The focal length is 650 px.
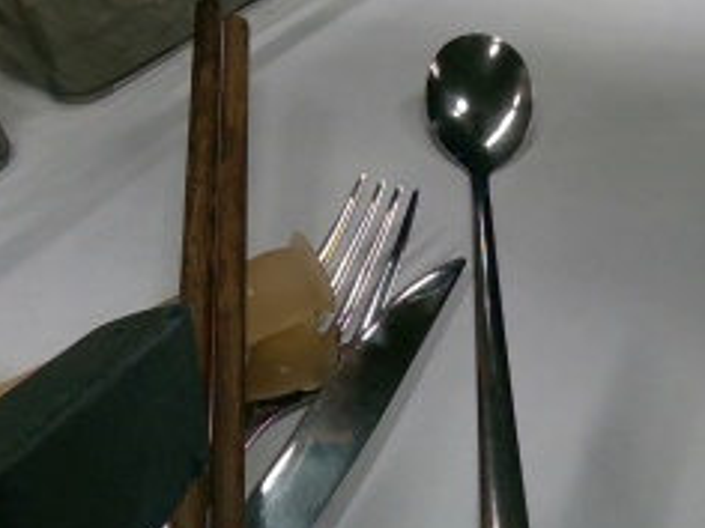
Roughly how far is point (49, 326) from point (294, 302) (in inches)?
2.37

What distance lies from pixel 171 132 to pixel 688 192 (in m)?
0.166

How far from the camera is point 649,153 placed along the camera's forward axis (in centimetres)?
21.1

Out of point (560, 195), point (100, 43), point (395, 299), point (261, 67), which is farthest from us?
point (261, 67)

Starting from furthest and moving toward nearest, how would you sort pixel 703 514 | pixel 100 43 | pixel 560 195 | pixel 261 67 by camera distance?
pixel 261 67, pixel 100 43, pixel 560 195, pixel 703 514

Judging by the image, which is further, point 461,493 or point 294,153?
point 294,153

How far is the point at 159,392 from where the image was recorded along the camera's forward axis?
0.253ft

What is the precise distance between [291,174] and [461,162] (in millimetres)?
52

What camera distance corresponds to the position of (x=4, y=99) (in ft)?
0.735

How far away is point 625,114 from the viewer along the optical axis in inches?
8.87

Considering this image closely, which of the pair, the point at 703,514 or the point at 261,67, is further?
the point at 261,67

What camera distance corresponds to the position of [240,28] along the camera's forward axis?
18.6 centimetres

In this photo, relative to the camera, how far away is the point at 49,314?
16.9 centimetres

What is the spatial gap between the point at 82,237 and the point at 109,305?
0.085 ft

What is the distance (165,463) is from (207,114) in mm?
107

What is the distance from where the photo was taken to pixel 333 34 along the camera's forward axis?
0.840 ft

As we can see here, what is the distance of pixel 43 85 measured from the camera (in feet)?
0.728

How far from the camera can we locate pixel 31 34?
0.682 feet

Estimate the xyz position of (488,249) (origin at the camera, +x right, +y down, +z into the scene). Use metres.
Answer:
(0.039, -0.004, 0.180)

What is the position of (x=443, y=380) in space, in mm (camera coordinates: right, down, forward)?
(22, 28, 153)

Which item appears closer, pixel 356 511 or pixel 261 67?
pixel 356 511

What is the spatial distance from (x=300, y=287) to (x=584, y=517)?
0.263ft

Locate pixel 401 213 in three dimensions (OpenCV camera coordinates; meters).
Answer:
(0.015, -0.015, 0.191)
